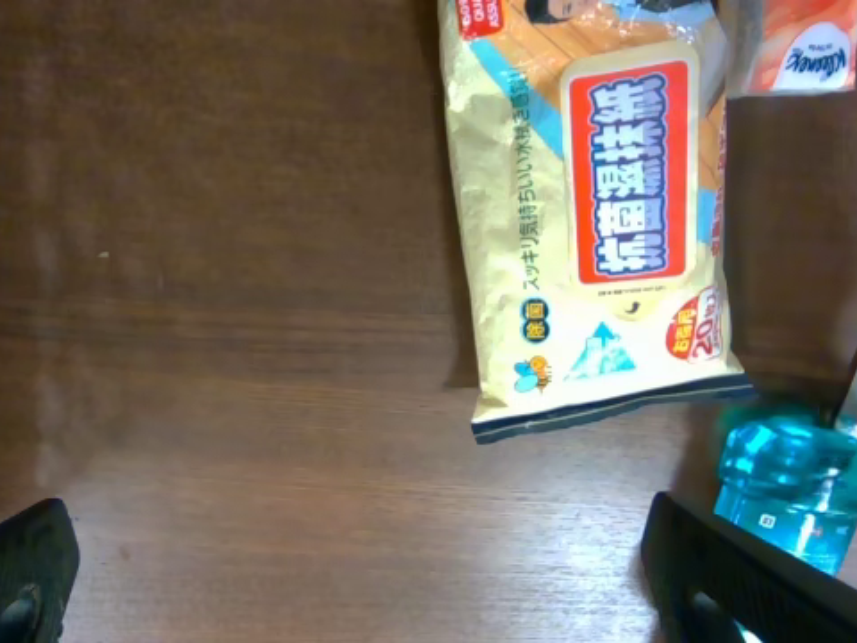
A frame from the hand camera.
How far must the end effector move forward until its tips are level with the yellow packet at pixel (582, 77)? 7.0 in
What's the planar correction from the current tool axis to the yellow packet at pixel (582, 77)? 3.5 in right, 2.3 in up
